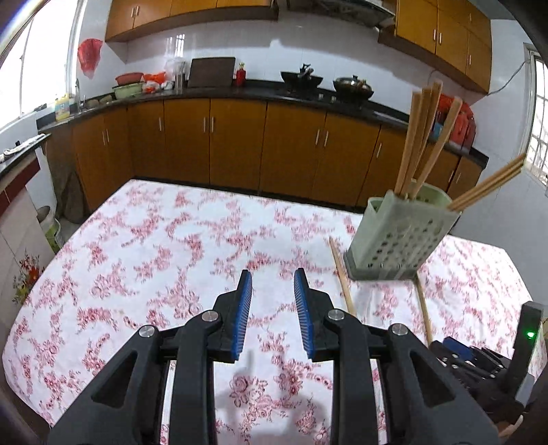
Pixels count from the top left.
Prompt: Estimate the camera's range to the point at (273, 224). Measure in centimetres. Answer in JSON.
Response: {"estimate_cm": 35.8}

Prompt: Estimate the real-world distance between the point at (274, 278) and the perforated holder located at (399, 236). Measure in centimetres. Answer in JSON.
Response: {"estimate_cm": 17.1}

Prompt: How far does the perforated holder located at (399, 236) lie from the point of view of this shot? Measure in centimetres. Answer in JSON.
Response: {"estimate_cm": 23.1}

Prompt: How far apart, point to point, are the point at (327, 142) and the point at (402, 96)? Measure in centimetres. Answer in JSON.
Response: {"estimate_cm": 105.4}

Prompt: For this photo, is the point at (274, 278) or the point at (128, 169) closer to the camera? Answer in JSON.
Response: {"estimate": "point at (274, 278)"}

